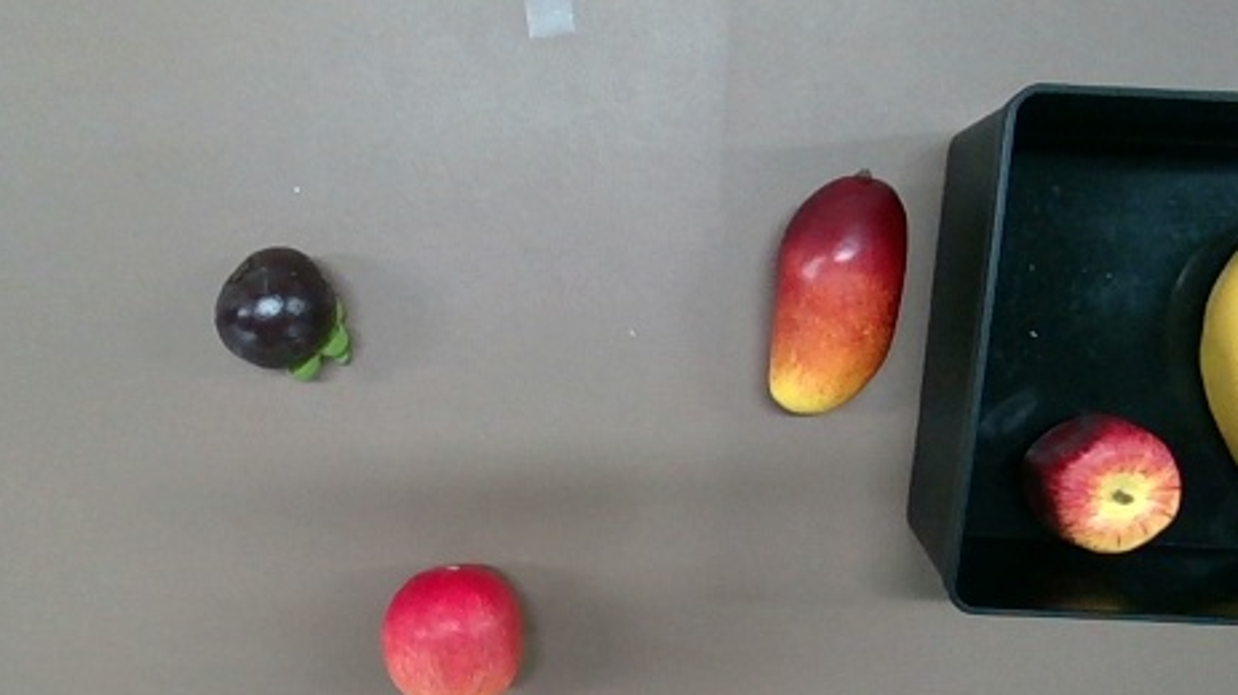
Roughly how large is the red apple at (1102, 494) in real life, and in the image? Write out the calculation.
Physical size ≈ 7.0 cm
Opposite edges: (1102, 415), (1102, 551)
Apparent size = 551 − 415 = 136 px
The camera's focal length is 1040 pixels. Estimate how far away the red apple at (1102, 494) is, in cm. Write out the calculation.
Distance from the camera = focal length × physical size ÷ apparent size = 1040 × 7.0 ÷ 136 = 53.5 cm
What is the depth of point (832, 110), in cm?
53.7
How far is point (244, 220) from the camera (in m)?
0.557
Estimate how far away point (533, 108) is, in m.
0.539
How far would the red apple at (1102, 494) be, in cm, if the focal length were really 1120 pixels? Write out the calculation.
Distance from the camera = focal length × physical size ÷ apparent size = 1120 × 7.0 ÷ 136 = 57.6 cm
